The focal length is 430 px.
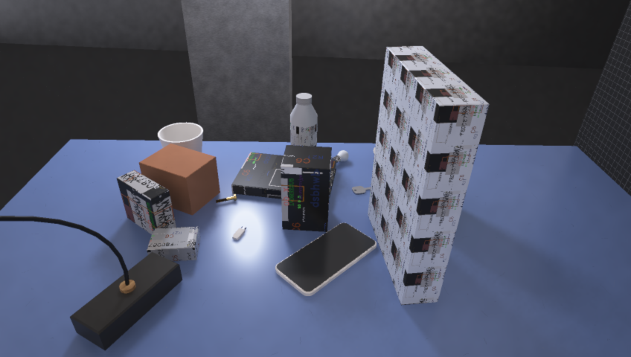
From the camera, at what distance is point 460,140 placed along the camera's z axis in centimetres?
43.9

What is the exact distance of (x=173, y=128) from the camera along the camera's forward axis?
0.837 m

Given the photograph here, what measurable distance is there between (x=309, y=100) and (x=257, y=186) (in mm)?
195

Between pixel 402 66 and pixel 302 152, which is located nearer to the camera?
pixel 402 66

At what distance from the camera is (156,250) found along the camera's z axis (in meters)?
0.614

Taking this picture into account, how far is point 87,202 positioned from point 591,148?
99.5 centimetres

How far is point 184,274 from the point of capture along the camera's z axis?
1.993 ft

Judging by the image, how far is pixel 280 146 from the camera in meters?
0.924

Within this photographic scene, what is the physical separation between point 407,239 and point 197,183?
1.186ft

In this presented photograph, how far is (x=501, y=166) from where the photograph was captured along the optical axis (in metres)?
0.877

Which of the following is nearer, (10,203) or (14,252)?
(14,252)

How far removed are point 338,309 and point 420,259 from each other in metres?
0.126

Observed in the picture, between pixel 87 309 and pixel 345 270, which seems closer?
pixel 87 309

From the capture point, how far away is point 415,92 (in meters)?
0.477

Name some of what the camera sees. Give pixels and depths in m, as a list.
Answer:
- bottle (303, 122): 0.824 m
- box (421, 168): 0.471 m

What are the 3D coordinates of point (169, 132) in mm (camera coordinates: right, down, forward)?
(-283, -90, 833)

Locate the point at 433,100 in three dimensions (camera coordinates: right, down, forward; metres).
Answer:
(0.117, -0.078, 0.429)

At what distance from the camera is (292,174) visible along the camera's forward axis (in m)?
0.635
